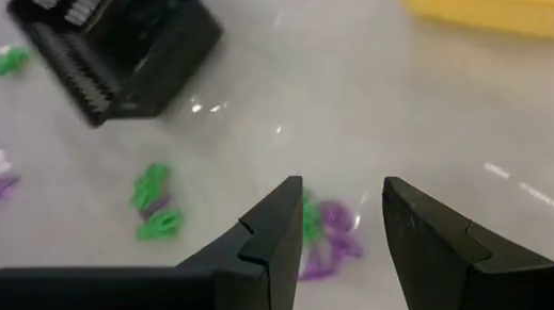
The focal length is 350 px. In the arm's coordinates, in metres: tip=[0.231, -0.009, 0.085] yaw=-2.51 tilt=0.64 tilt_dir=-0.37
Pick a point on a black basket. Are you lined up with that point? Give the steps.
Black basket: at (110, 15)
Going straight down, the gripper lands at: (398, 194)
Gap right in the picture ~ -0.234 m
Gap up in the picture ~ 0.150 m
Picture right, in the arm's axes = (cos(yaw), sin(yaw)) = (cos(-2.51), sin(-2.51)) = (-0.807, -0.590)
Picture up, in the arm's axes = (-sin(yaw), cos(yaw)) = (0.590, -0.807)
Move = gap right * picture right + gap up * picture up = -0.234 * (-0.807, -0.590) + 0.150 * (0.590, -0.807) = (0.277, 0.017) m
Goal = tip + move = (0.231, -0.009) + (0.277, 0.017) = (0.508, 0.008) m
Distance to move = sqrt(0.277**2 + 0.017**2) = 0.278 m
Lined up (within 0.02 m)? 0.278 >= 0.02, so no
